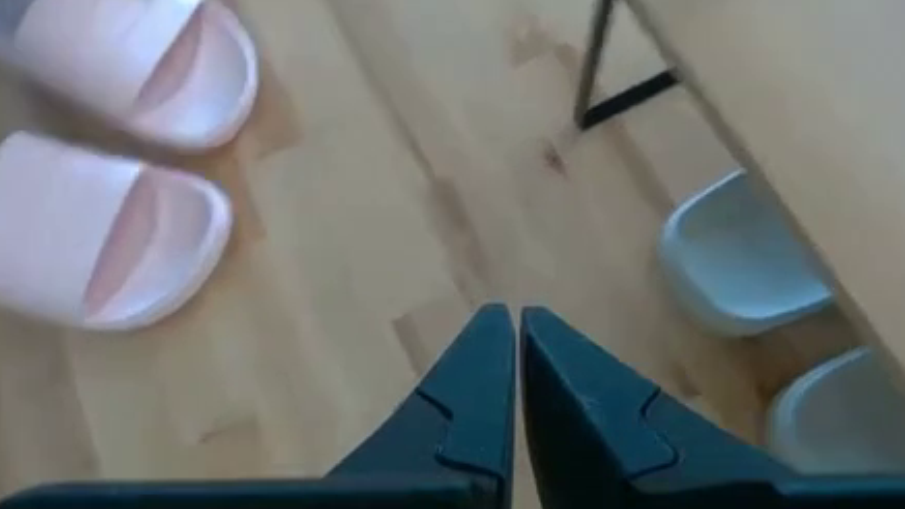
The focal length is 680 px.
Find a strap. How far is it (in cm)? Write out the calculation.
Position in the image: (52, 189)
Edges: (7, 305), (71, 148)
Size in pixels = sqrt((71 - 7)**2 + (305 - 148)**2) = 170 px
Actual size ~ 9.1 cm
Distance = focal length * actual size / size in pixels = 680 * 9.1 / 170 = 36.4 cm
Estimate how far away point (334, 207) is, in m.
0.41
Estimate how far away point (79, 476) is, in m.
0.37
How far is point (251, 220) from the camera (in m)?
0.41
